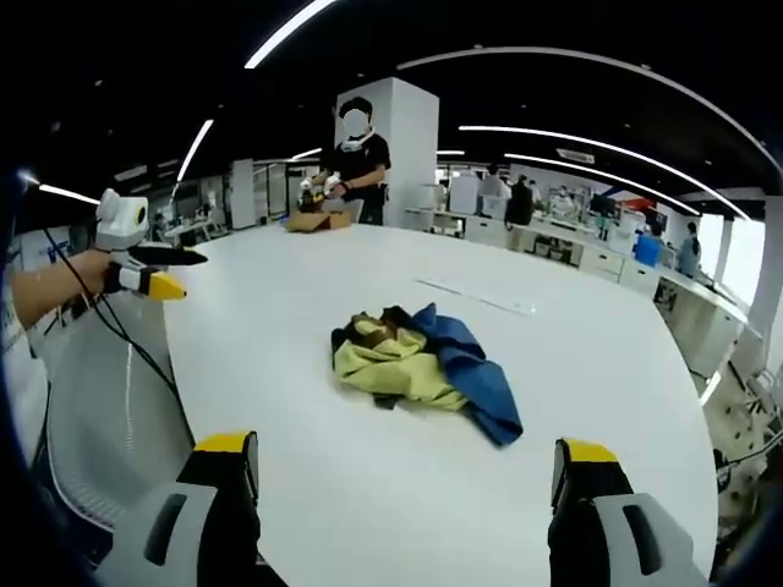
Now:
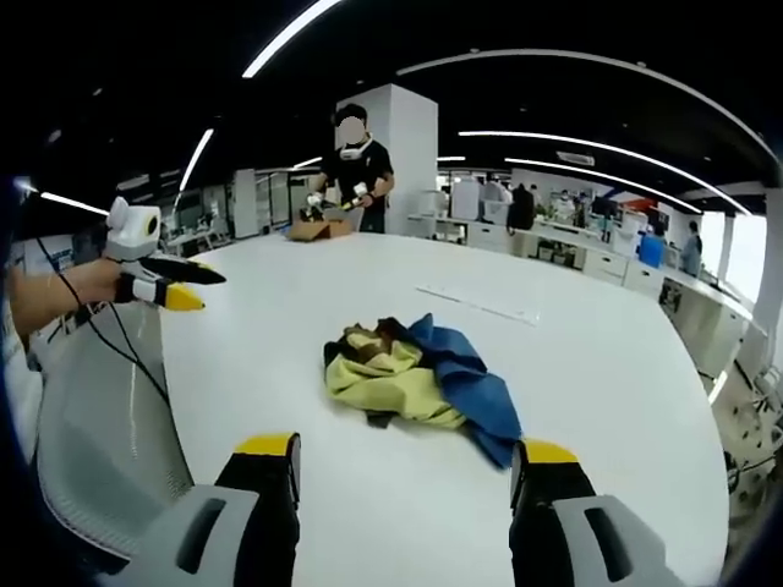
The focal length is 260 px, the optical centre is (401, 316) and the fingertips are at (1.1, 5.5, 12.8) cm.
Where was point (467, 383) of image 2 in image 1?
[468, 368]
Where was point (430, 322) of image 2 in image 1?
[433, 311]
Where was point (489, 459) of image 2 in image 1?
[490, 438]
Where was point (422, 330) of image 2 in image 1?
[426, 318]
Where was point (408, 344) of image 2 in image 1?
[412, 331]
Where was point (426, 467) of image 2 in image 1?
[430, 446]
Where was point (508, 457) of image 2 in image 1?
[508, 437]
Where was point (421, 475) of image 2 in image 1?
[426, 452]
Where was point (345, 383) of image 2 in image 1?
[354, 367]
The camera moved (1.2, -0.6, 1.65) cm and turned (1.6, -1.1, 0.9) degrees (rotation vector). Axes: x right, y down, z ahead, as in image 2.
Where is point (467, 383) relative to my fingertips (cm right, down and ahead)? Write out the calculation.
Match in image 1: (468, 368)
Lens distortion: small
With the camera's turn undone = (468, 368) rotated by (-1.6, 1.1, -0.9) degrees = (475, 375)
Shift in x = 475 − 467 = 8 px, too small to triangulate
Depth by eye ≈ 26.0 cm
Right of the camera ≈ 7.0 cm
Down from the camera ≈ 7.0 cm
From the fingertips = (right, down, depth) − fingertips = (7.0, 7.0, 26.0) − (1.1, 5.5, 12.8) = (5.9, 1.5, 13.2) cm
Would the fingertips close on that exact spot? no
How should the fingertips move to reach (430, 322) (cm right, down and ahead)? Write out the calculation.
Match in image 1: (433, 311)
Lens distortion: small
With the camera's turn undone = (433, 311) rotated by (-1.6, 1.1, -0.9) degrees = (438, 318)
Shift in x = 438 − 430 = 8 px, too small to triangulate
Depth by eye ≈ 32.1 cm
Right of the camera = (x − centre x) × depth ÷ focal length = (430 − 401) × 32.1 ÷ 260 = 3.6 cm
Down from the camera = (y − centre y) × depth ÷ focal length = (322 − 316) × 32.1 ÷ 260 = 0.7 cm
From the fingertips = (right, down, depth) − fingertips = (3.6, 0.7, 32.1) − (1.1, 5.5, 12.8) = (2.5, -4.8, 19.3) cm
Would the fingertips close on that exact spot? no
